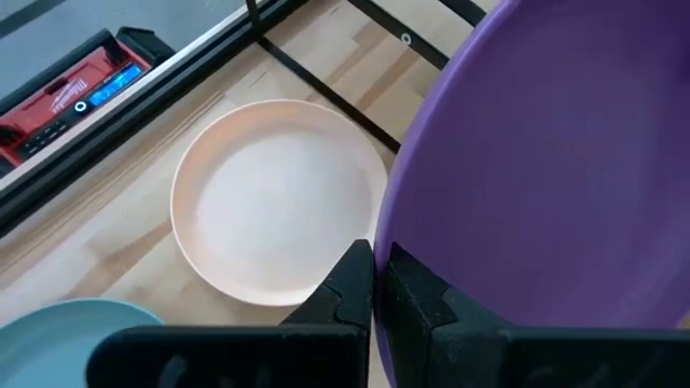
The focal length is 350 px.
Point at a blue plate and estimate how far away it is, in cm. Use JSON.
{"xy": [49, 340], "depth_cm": 26.2}
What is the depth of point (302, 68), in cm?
36.9
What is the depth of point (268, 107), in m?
0.331
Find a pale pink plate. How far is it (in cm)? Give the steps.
Pixel: (278, 184)
Edges: (194, 269), (355, 125)
Size in pixels = sqrt((355 - 194)^2 + (269 - 125)^2) = 216 px
True size ≈ 18.9 cm
Depth = focal length * true size / size in pixels = 350 * 18.9 / 216 = 30.6 cm
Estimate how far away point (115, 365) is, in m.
0.035
